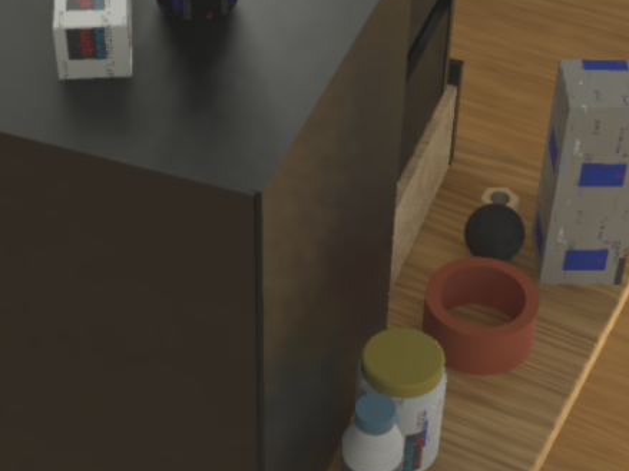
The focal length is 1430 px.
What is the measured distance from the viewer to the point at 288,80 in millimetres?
869

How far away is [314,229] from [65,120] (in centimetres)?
18.1

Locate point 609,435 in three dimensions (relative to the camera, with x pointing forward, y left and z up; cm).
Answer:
(190.3, -39.3, -26.7)

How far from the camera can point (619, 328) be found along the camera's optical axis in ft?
5.833

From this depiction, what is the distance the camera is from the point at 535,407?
3.981 feet

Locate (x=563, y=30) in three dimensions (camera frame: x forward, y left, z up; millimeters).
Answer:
(1553, -270, 222)

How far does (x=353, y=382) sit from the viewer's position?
1.172 m

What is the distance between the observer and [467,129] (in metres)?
1.700

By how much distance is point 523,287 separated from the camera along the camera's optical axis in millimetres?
1253

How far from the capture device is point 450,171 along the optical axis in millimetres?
1445

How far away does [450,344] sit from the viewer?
4.023ft

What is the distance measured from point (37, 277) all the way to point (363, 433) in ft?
0.926
